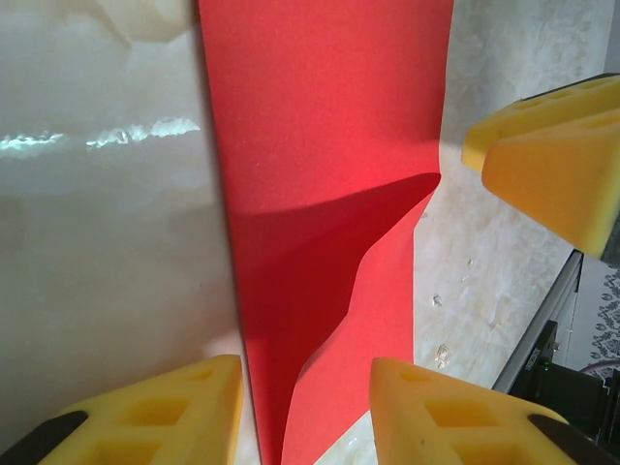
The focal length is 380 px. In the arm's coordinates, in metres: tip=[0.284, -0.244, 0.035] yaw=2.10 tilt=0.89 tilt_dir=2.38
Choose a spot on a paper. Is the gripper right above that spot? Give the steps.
Paper: at (319, 116)
Going straight down, the gripper lands at: (251, 346)
Offset right in the picture ≈ 0.027 m
Offset up in the picture ≈ 0.063 m
Picture right, in the arm's axes = (cos(yaw), sin(yaw)) = (cos(2.10), sin(2.10)) = (-0.505, 0.863)
Picture up, in the arm's axes = (-sin(yaw), cos(yaw)) = (-0.863, -0.505)
Move = offset right × picture right + offset up × picture up = 0.027 × (-0.505, 0.863) + 0.063 × (-0.863, -0.505) = (-0.068, -0.009) m
Goal = tip + move = (0.284, -0.244) + (-0.068, -0.009) = (0.216, -0.253) m
Length of the move = √((-0.068)² + (-0.009)²) = 0.069 m
Lined up (within 0.02 m)? 0.069 ≥ 0.02, so no
